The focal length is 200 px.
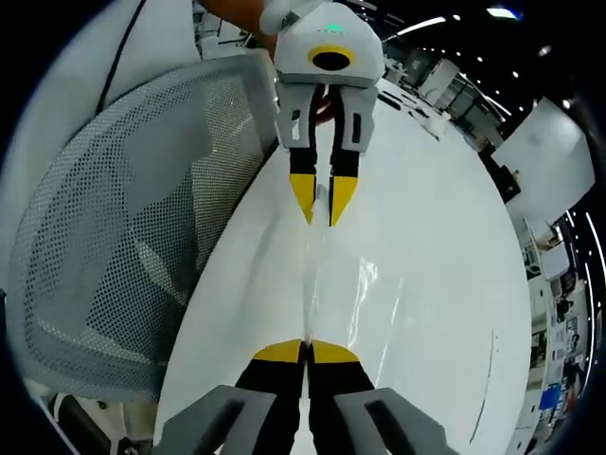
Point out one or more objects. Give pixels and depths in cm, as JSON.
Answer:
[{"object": "bag", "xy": [327, 284], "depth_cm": 22.2}]

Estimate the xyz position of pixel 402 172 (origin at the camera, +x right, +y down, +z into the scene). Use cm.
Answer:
(21.7, -15.3, 38.0)

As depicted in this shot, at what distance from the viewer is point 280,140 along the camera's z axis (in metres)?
0.152

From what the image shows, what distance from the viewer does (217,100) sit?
0.198 metres

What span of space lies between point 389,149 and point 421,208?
172mm

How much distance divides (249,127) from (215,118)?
0.068 meters

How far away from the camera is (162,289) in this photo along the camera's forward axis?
0.550ft

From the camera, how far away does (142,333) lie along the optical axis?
0.135 meters

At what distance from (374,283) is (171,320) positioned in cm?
24.9

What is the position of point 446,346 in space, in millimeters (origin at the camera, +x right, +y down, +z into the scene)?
(228, 165, 227)

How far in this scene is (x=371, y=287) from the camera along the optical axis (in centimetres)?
23.6

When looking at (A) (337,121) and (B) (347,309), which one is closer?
(A) (337,121)

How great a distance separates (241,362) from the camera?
16.2 cm

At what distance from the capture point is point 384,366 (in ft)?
0.637

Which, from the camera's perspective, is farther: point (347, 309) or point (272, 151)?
point (272, 151)

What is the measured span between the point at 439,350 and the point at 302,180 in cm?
30.7

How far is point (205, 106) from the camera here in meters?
0.187

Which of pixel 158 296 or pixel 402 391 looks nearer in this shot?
pixel 158 296
